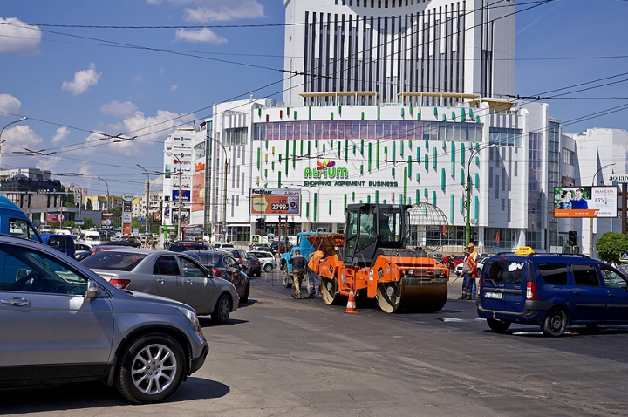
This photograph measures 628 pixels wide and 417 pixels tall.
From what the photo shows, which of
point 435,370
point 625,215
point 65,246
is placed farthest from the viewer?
point 625,215

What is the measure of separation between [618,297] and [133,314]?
11.8 metres

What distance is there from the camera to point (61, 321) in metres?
6.46

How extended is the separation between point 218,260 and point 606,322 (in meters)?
10.3

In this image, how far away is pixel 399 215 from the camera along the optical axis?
69.3 feet

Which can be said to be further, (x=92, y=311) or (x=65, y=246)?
(x=65, y=246)

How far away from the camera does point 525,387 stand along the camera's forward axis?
8.88 m

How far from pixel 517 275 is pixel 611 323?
8.07 feet

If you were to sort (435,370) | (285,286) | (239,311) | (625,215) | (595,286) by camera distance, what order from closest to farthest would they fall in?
(435,370) < (595,286) < (239,311) < (285,286) < (625,215)

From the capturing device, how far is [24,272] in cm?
646

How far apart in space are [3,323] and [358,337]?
28.4 ft

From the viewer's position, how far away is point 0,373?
6.11 meters

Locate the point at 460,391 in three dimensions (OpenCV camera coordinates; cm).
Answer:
(176, 219, 848)

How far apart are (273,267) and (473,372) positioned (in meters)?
39.6

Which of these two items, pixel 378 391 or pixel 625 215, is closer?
pixel 378 391

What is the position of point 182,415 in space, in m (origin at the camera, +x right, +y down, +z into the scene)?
(-1.24, 1.95, 6.68)

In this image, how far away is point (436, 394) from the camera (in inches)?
323

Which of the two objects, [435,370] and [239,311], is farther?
[239,311]

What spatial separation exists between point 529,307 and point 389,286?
5805mm

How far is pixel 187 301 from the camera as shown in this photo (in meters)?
14.2

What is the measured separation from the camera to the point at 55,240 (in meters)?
36.8

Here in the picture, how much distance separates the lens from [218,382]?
332 inches

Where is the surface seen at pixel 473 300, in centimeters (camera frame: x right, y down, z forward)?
(595, 344, 2648)
